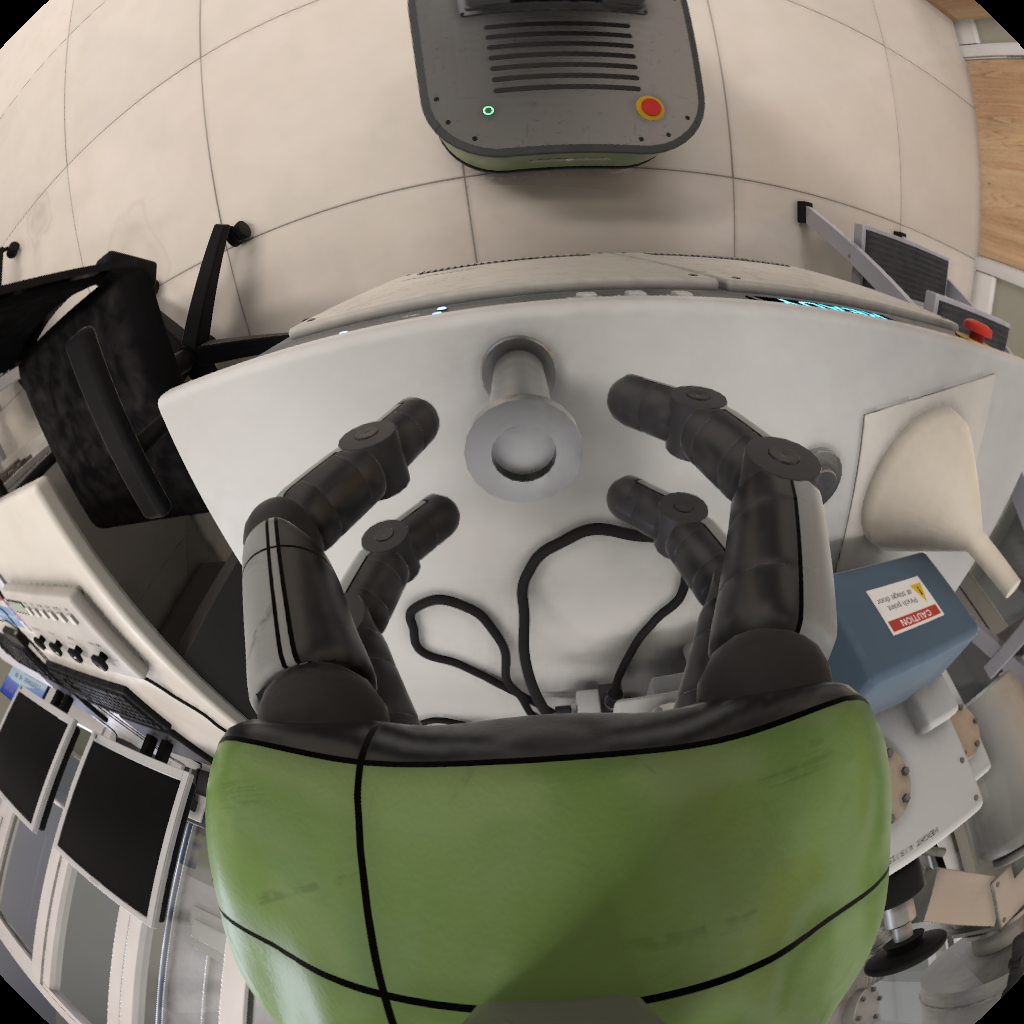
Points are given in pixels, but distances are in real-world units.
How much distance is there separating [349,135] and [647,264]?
73.9 cm

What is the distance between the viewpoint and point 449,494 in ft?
0.843

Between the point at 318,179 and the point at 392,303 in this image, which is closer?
the point at 392,303

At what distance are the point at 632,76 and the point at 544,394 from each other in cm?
68.9

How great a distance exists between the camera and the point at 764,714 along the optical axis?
32 millimetres

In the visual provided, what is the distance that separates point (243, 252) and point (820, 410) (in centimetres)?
113.6

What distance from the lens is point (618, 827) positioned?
24 millimetres

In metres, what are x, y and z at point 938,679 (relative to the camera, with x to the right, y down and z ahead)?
(0.348, 0.137, 0.190)

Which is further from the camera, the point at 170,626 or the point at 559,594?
the point at 170,626

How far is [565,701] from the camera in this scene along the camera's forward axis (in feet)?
1.402

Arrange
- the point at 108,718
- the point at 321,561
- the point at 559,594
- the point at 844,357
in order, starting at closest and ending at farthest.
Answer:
the point at 321,561, the point at 844,357, the point at 559,594, the point at 108,718

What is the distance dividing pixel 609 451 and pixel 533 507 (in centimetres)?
6.0

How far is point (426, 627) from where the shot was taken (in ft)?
1.117

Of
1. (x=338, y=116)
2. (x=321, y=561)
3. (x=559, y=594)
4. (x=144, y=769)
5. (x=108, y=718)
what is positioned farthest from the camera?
(x=108, y=718)

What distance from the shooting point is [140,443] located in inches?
14.27

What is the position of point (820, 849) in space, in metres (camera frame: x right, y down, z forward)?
(0.026, 0.028, 0.020)

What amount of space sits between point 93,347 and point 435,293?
0.396 meters

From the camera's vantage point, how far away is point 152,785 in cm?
48.5

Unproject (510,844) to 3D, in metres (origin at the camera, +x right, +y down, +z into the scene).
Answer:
(0.000, 0.024, 0.024)

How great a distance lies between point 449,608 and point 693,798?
31.1cm

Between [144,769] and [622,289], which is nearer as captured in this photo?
[622,289]

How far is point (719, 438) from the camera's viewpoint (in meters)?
0.085

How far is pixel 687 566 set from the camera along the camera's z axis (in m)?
0.110
